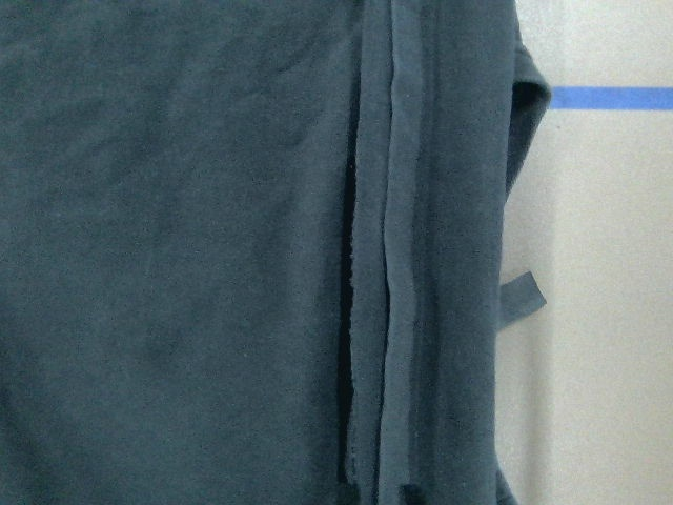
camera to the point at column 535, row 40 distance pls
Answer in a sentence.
In camera coordinates, the point at column 535, row 40 has a depth of 21.3 centimeters.

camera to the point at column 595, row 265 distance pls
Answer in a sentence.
In camera coordinates, the point at column 595, row 265 has a depth of 20.7 centimeters.

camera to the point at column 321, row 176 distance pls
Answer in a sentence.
In camera coordinates, the point at column 321, row 176 has a depth of 20.9 centimeters.

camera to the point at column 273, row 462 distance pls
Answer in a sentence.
In camera coordinates, the point at column 273, row 462 has a depth of 20.6 centimeters.

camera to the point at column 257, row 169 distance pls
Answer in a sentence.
In camera coordinates, the point at column 257, row 169 has a depth of 21.5 centimeters.

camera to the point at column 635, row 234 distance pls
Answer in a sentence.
In camera coordinates, the point at column 635, row 234 has a depth of 20.6 centimeters.

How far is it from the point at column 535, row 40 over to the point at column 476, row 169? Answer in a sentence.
The segment joining the point at column 535, row 40 and the point at column 476, row 169 has a length of 7.1 centimeters.

